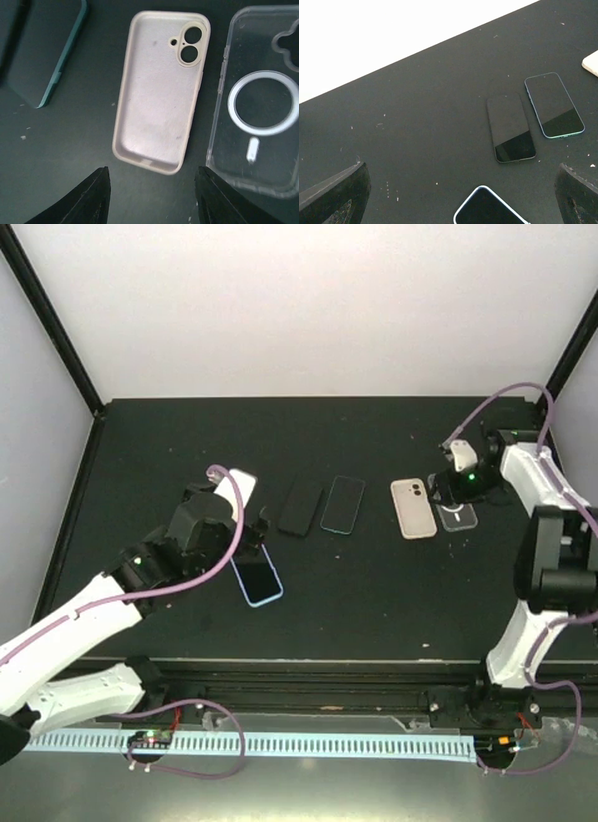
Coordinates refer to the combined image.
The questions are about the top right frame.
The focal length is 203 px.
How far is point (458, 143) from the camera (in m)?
0.393
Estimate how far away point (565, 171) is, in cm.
8.5
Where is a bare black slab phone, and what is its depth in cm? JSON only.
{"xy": [510, 128], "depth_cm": 38.1}
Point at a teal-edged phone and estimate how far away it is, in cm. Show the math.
Position in the image: (553, 105)
Endpoints: (535, 112), (570, 99)
Size in the image = √((570 - 535)² + (112 - 99)²) = 37 px
Actual size ≈ 7.4 cm
Distance from the camera = focal length × actual size / size in the image = 203 × 7.4 / 37 = 40.6 cm
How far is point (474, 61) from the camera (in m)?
0.524
